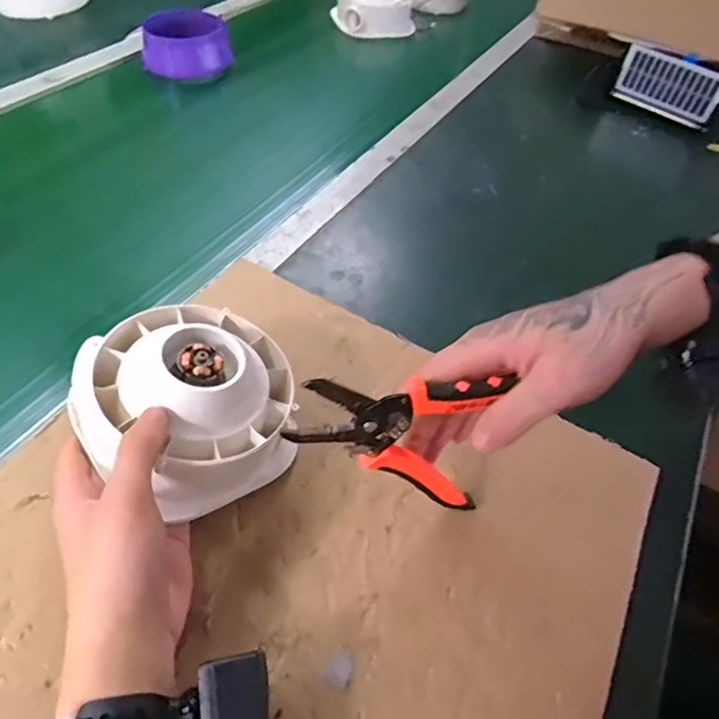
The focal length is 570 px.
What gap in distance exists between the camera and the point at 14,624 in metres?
0.330

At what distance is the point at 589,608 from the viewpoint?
0.382 m

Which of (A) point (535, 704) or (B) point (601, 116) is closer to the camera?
(A) point (535, 704)

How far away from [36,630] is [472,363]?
0.957ft

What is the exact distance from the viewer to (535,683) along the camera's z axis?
1.131 feet

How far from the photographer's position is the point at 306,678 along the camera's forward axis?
13.07 inches

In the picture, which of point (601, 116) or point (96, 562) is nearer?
point (96, 562)

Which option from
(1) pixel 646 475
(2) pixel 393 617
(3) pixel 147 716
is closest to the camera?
(3) pixel 147 716

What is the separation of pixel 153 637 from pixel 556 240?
0.580 m

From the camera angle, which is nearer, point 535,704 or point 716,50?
point 535,704

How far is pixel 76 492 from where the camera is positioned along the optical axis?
12.98 inches

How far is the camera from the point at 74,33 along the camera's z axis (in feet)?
3.060

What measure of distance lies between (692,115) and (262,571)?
2.858ft

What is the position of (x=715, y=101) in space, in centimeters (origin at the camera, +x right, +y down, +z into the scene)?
(50.8, -37.1, 80.7)

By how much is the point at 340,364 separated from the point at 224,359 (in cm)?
12.1

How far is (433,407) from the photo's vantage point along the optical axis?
0.321 metres

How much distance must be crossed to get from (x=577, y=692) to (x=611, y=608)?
0.206 ft

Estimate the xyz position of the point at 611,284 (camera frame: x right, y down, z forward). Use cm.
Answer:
(14.1, -4.2, 32.0)

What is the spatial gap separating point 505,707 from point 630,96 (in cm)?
85.6

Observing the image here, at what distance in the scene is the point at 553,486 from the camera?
42.4 cm

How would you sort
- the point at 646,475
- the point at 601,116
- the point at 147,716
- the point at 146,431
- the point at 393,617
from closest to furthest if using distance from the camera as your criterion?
the point at 147,716 < the point at 146,431 < the point at 393,617 < the point at 646,475 < the point at 601,116

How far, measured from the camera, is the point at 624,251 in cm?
63.1

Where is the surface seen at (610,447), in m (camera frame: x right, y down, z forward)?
(0.194, 0.067, 0.452)
